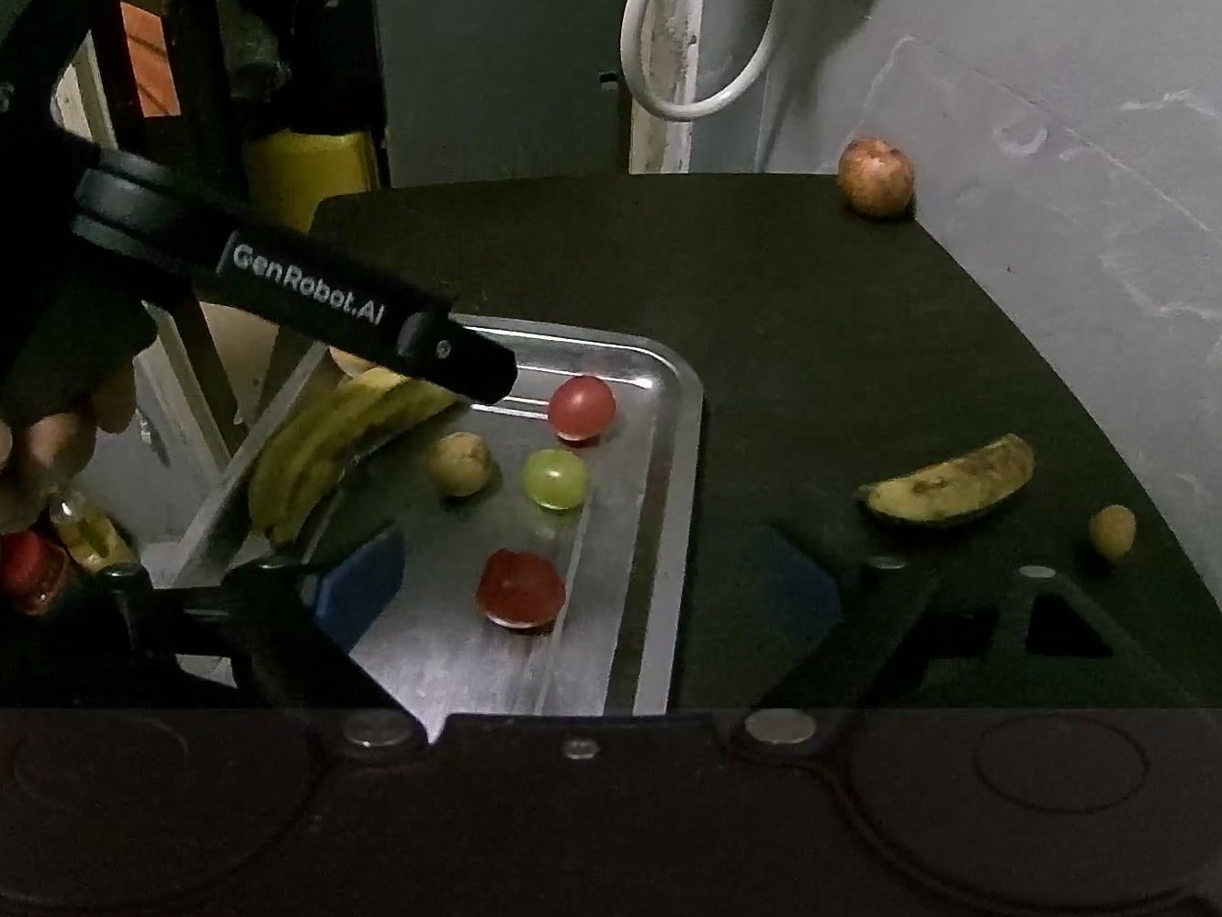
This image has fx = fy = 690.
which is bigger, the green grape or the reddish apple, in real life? The reddish apple
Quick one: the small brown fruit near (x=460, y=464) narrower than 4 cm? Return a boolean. True
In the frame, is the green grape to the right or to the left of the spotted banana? Left
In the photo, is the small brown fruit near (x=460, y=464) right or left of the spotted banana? Left
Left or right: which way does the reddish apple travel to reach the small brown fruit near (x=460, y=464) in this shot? Left
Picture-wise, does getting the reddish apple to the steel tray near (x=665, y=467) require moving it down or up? Down
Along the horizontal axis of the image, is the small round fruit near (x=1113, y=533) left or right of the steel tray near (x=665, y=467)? Right
